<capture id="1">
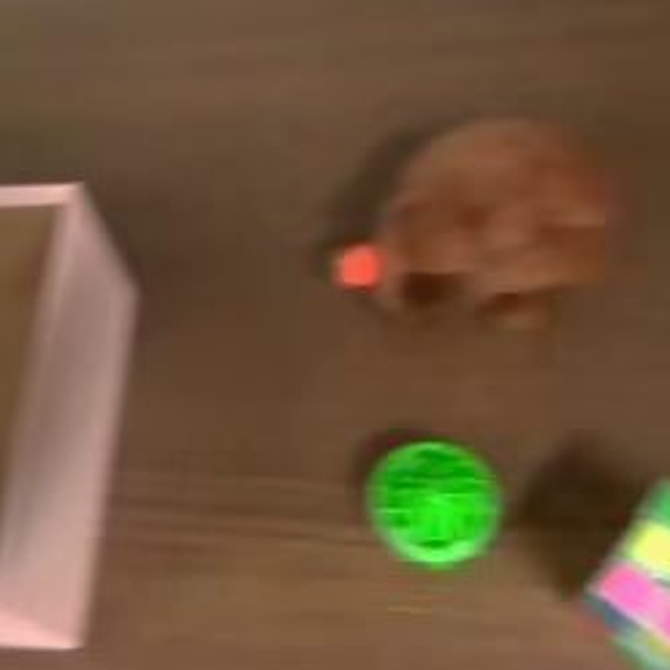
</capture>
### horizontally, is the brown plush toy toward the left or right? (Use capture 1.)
Right.

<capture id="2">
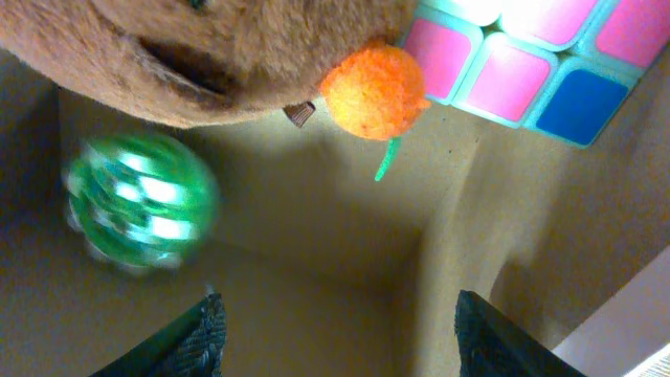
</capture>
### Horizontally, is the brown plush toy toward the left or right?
Left.

